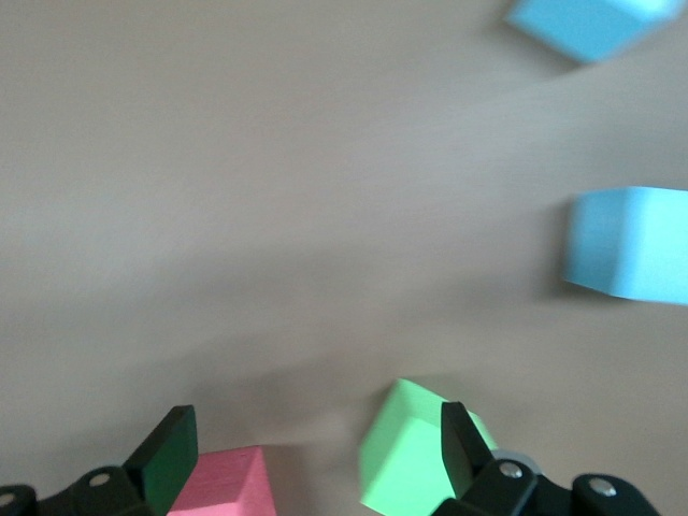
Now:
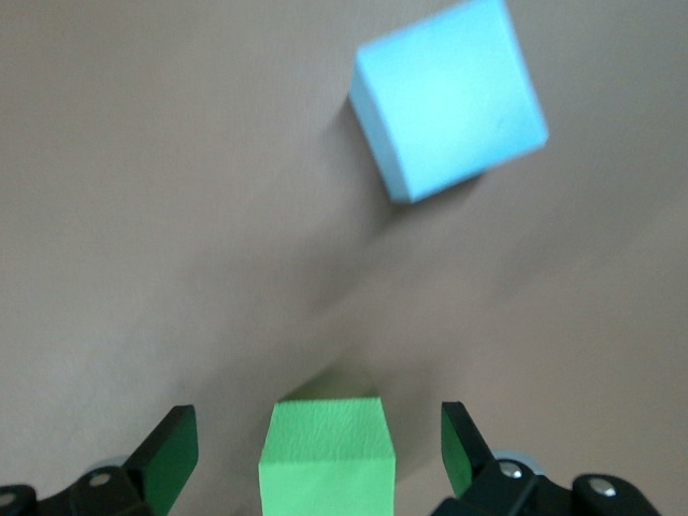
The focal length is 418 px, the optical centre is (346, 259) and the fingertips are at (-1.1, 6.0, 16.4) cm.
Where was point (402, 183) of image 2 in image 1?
[608, 281]
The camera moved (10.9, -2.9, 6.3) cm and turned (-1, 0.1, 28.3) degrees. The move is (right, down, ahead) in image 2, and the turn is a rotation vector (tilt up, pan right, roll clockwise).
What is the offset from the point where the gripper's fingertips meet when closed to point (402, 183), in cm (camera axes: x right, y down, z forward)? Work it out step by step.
Match in image 1: (608, 281)
Lens distortion: small
With the camera's turn undone = (608, 281) rotated by (1, -0.1, -28.3) degrees = (585, 147)
Shift in x = 585 - 402 = 183 px
Pixels from centre = 585 - 346 = 239 px
Depth = (focal length * move right - pixels from centre * move ahead) / shift = (418 * 10.9 - 239 * 6.3) / 183 = (4556.2 - 1505.7) / 183 = 3050.5 / 183 = 16.7 cm
Right of the camera = (x - centre x) * depth / focal length = (402 - 346) * 16.7 / 418 = 2.2 cm
Down from the camera = (y - centre y) * depth / focal length = (183 - 259) * 16.7 / 418 = -3.0 cm
Offset = (right, down, depth) - fingertips = (2.2, -3.0, 16.7) - (-1.1, 6.0, 16.4) = (3.3, -9.0, 0.3) cm
Is that point where the fingertips would close? no
